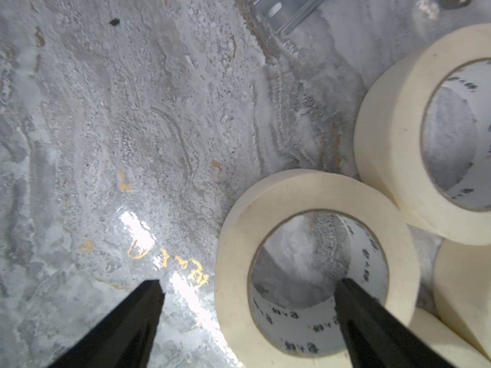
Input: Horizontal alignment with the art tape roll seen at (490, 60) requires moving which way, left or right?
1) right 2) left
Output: 1
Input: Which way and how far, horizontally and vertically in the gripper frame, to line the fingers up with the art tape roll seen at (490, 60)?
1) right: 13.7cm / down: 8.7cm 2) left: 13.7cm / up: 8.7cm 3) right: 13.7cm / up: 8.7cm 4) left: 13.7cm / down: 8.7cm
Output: 3
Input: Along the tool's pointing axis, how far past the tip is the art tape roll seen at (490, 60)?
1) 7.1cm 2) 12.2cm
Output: 1
